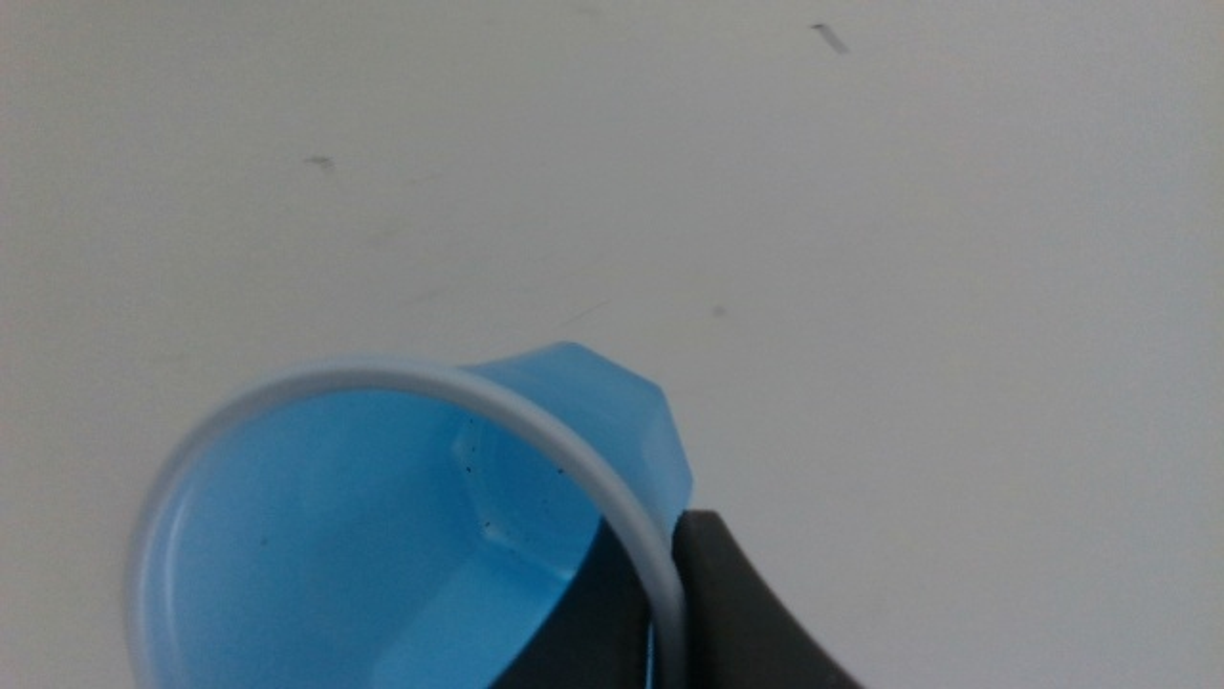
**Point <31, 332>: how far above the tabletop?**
Point <31, 332> is 0 mm above the tabletop.

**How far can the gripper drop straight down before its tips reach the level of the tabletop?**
The tool tip's height over the tabletop is 222 mm.

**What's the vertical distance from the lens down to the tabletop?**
The camera is 342 mm above the tabletop.

